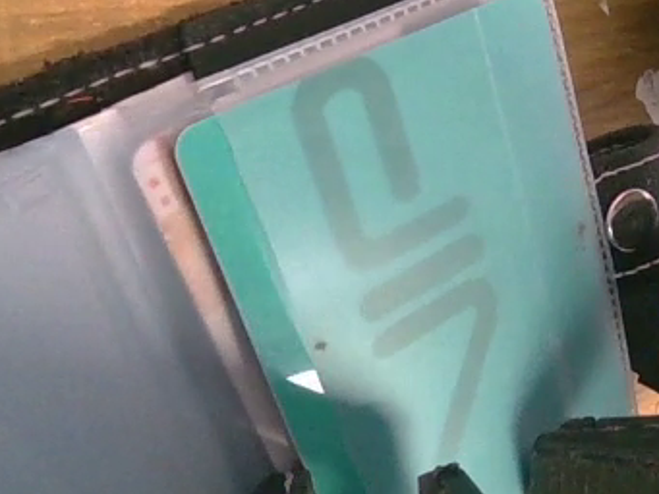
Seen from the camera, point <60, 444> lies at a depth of 76 mm.
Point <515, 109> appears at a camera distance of 101 mm.
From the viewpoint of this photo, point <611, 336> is 119 mm away.
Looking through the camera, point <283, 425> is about 91 mm away.
